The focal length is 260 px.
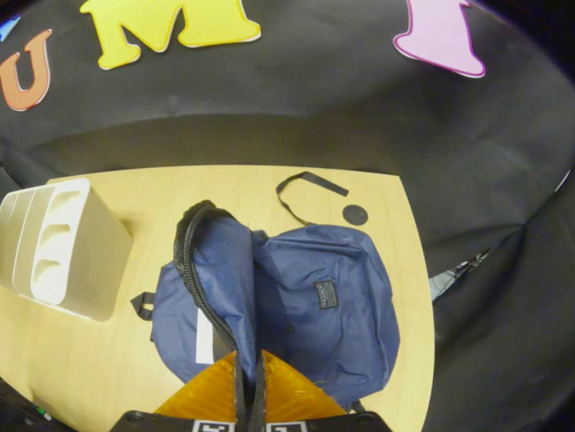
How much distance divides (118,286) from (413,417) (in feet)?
2.10

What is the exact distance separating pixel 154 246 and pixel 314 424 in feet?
1.72

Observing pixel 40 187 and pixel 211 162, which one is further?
pixel 211 162

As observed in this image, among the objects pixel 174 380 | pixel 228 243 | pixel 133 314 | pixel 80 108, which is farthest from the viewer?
pixel 80 108

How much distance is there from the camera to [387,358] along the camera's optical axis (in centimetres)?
30.9

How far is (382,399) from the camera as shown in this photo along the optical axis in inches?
11.65

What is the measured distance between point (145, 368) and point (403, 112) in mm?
733

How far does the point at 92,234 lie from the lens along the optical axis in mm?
352

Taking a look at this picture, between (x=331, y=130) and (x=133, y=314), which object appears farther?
(x=331, y=130)

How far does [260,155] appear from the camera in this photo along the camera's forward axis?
60.9cm

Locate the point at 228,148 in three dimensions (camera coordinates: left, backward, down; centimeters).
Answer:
(13.5, -59.4, -18.8)

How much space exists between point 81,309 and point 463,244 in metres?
1.04

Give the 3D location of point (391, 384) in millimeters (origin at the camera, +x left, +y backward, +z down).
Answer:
(-189, -313, 297)

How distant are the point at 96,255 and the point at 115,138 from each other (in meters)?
0.38

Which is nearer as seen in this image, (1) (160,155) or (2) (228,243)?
(2) (228,243)

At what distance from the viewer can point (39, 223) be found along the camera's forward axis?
1.155ft

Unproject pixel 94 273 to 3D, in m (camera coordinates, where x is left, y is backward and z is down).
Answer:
(0.335, -0.347, 0.098)

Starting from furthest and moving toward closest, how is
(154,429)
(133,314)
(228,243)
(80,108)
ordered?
1. (80,108)
2. (133,314)
3. (228,243)
4. (154,429)

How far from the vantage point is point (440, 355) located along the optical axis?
2.632 ft

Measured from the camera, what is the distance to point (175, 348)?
0.31m

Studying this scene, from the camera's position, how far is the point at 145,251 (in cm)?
48.1

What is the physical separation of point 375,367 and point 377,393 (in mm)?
72

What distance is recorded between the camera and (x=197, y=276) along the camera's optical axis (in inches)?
5.35
